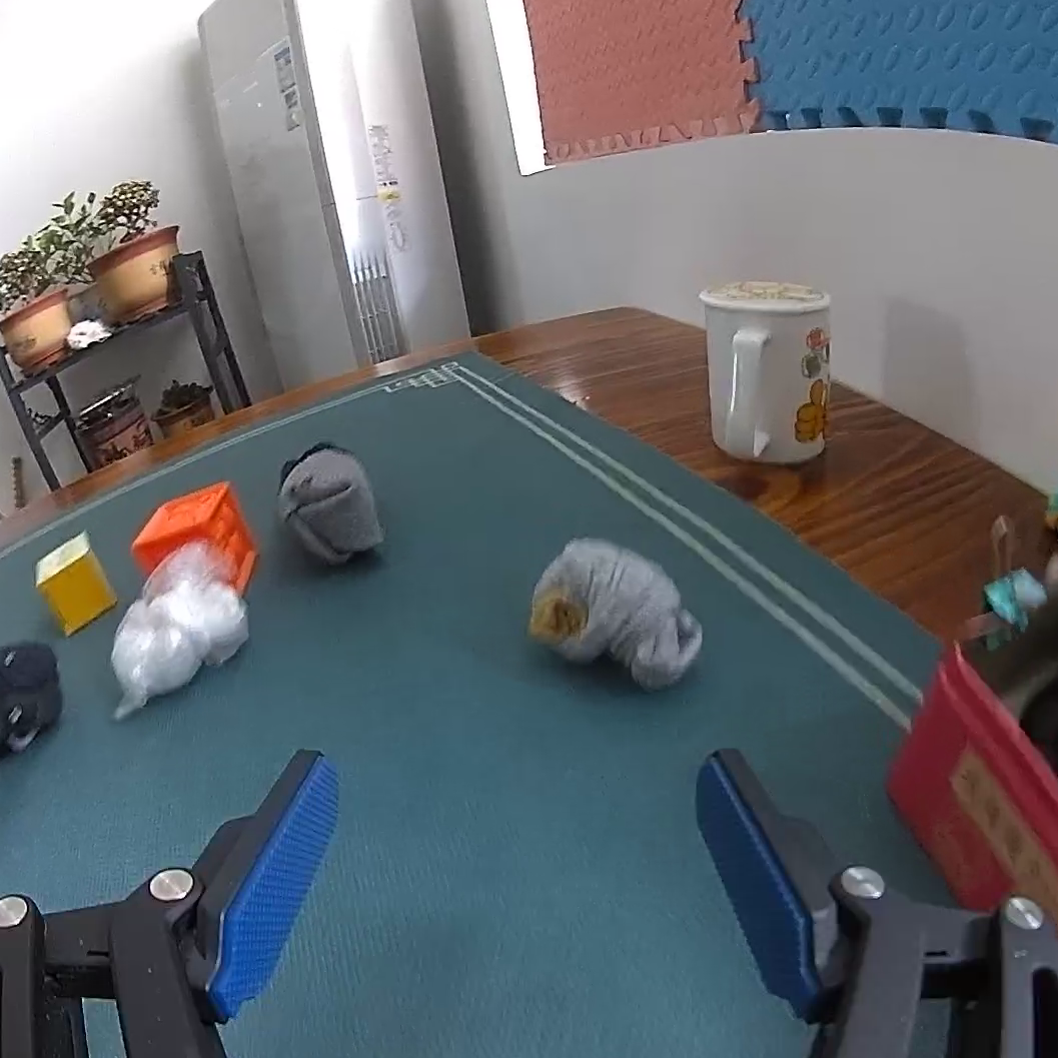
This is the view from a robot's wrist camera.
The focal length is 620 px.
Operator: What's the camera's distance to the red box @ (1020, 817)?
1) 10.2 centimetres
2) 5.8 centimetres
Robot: 1
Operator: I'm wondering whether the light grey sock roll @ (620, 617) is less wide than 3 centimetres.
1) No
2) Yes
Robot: 1
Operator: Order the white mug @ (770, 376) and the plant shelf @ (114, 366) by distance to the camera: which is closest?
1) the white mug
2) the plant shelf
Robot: 1
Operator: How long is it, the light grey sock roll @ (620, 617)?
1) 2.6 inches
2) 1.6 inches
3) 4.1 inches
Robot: 1
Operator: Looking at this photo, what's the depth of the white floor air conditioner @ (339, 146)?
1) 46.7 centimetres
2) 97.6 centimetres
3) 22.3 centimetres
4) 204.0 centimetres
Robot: 2
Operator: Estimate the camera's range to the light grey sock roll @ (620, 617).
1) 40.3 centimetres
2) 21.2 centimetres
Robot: 2
